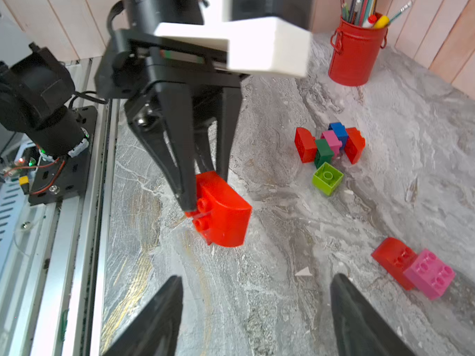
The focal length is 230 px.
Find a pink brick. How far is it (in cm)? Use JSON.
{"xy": [429, 273], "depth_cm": 23.8}
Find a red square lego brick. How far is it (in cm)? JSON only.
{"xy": [394, 255], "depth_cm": 26.8}
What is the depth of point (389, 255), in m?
0.268
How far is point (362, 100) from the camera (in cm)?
48.2
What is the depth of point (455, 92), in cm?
49.5
